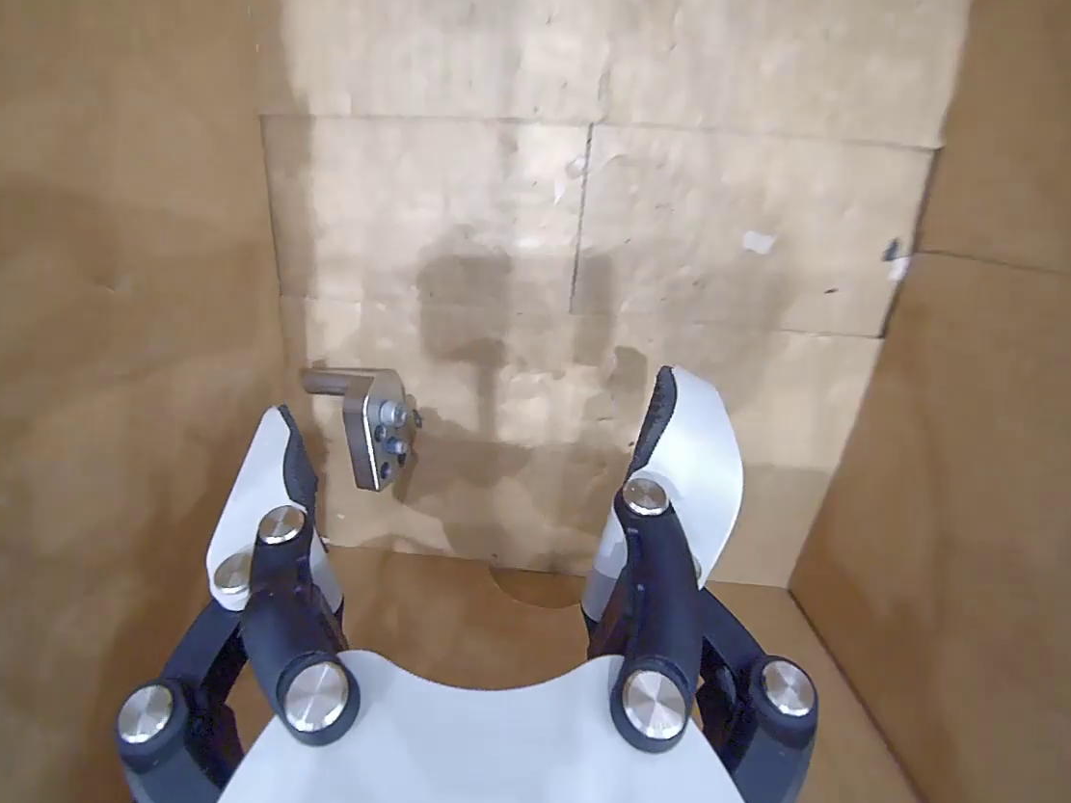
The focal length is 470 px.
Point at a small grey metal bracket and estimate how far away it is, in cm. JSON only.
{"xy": [377, 439], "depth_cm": 16.6}
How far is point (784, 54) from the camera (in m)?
0.134
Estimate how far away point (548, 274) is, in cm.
16.5
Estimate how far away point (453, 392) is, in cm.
18.5
